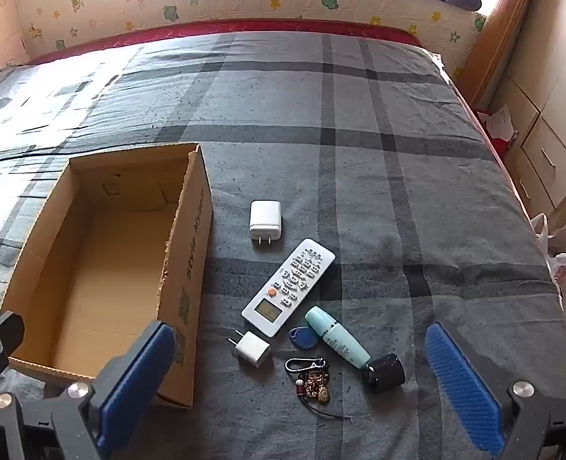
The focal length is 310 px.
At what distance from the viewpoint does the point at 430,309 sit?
13.75 inches

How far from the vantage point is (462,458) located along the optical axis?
0.235 metres

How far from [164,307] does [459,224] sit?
0.428 meters

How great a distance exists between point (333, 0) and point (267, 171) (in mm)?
1047

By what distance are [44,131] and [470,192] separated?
997 millimetres

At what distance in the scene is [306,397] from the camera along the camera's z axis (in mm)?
300

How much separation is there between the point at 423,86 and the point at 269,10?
0.823 meters

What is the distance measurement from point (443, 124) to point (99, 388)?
71.7 cm

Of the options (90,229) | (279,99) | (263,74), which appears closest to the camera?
(90,229)

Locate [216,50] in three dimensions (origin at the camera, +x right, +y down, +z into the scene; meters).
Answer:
(-0.200, -0.523, 0.795)

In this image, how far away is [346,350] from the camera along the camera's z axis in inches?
12.46

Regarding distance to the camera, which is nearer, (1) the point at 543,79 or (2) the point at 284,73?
(2) the point at 284,73

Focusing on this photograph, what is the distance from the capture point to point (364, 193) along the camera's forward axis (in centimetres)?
47.8

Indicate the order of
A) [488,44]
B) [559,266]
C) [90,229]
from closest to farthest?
1. [90,229]
2. [559,266]
3. [488,44]

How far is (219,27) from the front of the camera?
1.063m

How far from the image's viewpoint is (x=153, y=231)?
1.421ft

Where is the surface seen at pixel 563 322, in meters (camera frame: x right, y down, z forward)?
(0.413, 0.137, 0.309)

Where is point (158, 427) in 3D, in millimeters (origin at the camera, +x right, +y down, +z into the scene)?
(-139, 214, 273)

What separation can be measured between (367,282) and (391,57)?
74.0 cm

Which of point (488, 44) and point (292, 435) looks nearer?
point (292, 435)

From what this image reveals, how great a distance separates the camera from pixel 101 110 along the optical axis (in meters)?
0.660

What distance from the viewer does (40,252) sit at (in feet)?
1.036

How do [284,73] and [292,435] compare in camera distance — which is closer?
[292,435]
